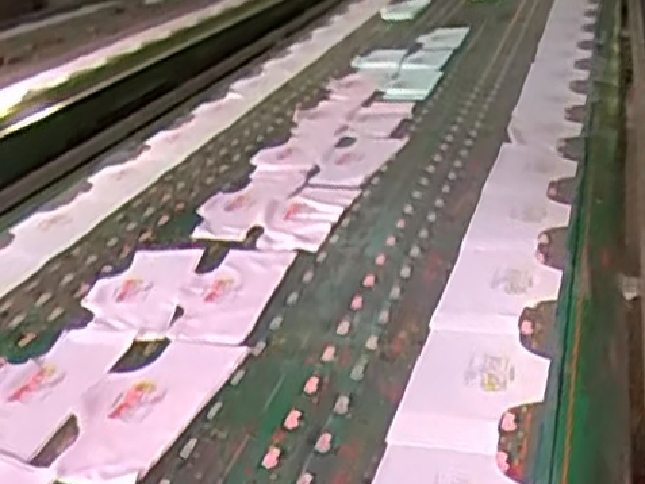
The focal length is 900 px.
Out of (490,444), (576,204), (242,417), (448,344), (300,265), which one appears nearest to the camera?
(490,444)

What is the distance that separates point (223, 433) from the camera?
1058mm

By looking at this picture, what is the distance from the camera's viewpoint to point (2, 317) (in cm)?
142.3

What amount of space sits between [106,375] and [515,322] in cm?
56.1

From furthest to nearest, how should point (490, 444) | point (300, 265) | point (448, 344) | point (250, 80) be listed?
point (250, 80)
point (300, 265)
point (448, 344)
point (490, 444)

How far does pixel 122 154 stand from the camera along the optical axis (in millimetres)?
2157

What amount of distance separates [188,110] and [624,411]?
5.448 feet

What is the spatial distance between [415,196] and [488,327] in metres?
0.492

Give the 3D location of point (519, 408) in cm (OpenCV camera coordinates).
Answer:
(23.0, 19.5, 104.2)

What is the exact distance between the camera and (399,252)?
149.3 centimetres

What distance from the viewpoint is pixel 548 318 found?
1242 mm

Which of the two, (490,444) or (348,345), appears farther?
(348,345)

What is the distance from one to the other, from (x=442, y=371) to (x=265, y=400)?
22.7 centimetres

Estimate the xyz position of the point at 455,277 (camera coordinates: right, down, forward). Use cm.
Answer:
(20.6, 5.6, 139.6)

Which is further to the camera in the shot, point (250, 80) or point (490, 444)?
point (250, 80)

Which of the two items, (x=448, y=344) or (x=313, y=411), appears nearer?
(x=313, y=411)

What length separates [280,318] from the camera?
4.322ft

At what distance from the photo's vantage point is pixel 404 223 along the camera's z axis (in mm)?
1591

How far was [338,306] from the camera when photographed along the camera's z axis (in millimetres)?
1328

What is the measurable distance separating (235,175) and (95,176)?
34.1 cm

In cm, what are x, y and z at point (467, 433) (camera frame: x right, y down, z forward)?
(16.4, 21.7, 101.5)

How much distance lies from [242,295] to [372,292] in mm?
201

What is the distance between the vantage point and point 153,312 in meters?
1.344
